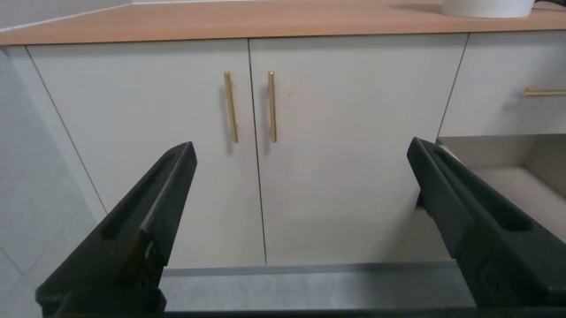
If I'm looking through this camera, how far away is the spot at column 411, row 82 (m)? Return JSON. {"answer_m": 0.543}
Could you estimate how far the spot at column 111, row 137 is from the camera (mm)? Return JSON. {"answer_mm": 604}
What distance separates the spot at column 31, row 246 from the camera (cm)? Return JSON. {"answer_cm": 56.0}
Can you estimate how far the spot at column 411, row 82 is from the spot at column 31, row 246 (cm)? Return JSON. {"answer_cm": 79.3}
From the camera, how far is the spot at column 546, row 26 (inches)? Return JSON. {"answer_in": 19.3}
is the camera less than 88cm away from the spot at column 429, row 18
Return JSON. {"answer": true}
